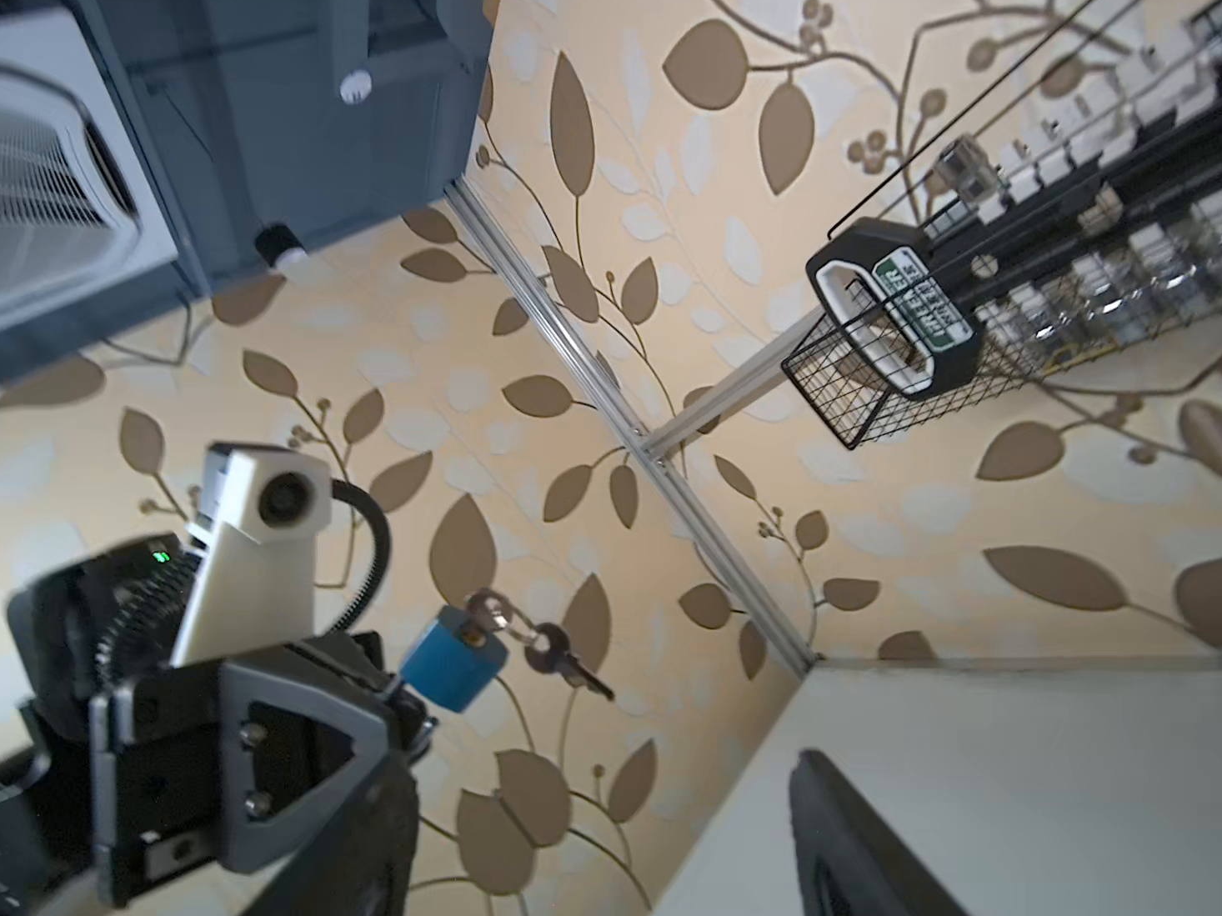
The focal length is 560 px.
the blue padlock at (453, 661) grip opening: 2.4 cm
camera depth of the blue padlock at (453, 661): 16.3 cm
